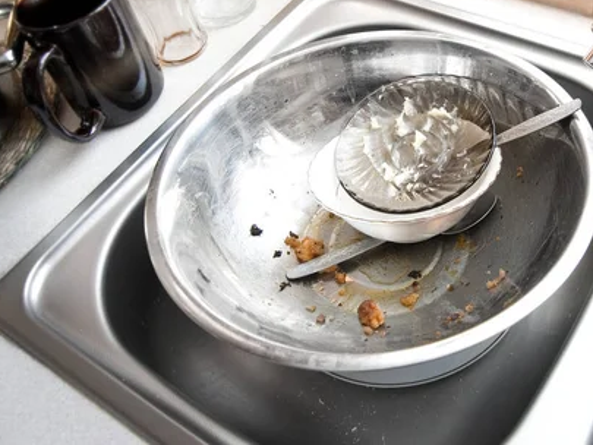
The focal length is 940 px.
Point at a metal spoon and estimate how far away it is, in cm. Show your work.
Location: (375, 243)
Edge pixels: (286, 274), (495, 205)
Span in the image = √((495 − 286)² + (274 − 205)²) = 220 px
True span ≈ 16.1 cm
Distance = focal length × true span / span in the image = 940 × 16.1 / 220 = 68.8 cm
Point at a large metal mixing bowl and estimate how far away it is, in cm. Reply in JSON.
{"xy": [277, 198], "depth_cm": 72.7}
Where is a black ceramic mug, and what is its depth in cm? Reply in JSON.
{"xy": [85, 51], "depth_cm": 68.4}
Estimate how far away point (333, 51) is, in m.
0.739
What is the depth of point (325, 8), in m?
0.826
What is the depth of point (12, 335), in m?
0.635
